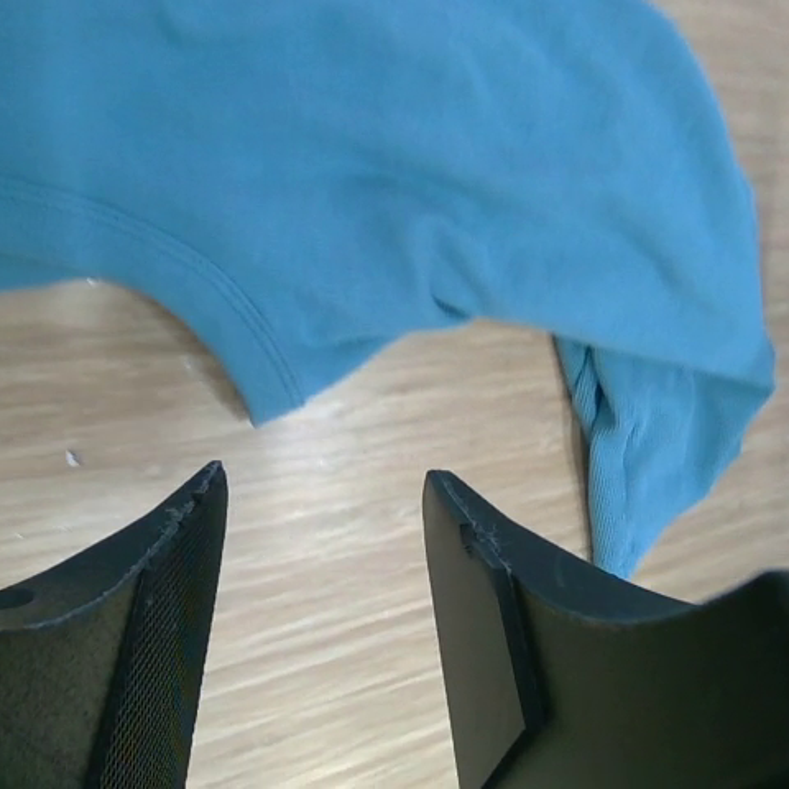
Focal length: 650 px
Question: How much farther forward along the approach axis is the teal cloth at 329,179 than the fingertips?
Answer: 90 mm

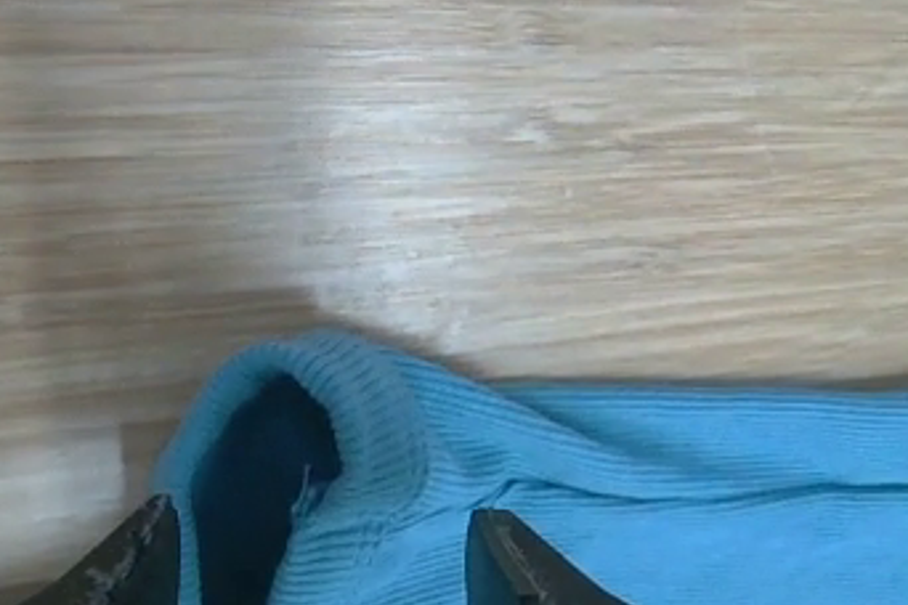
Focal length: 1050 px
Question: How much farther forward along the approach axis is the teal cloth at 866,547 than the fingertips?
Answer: 41 mm

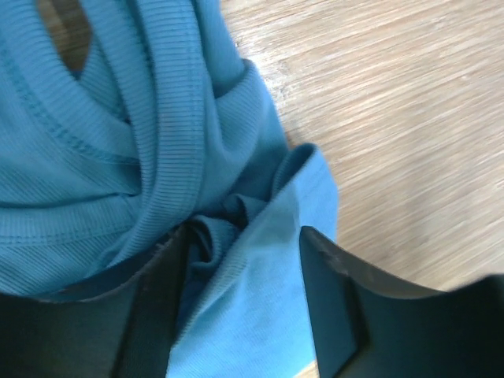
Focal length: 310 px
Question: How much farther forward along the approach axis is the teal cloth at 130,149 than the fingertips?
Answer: 9 mm

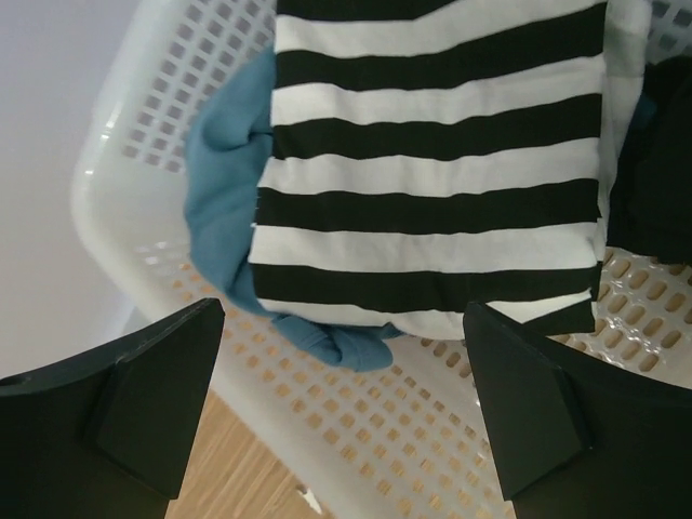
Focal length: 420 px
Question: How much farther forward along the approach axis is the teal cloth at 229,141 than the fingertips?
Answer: 112 mm

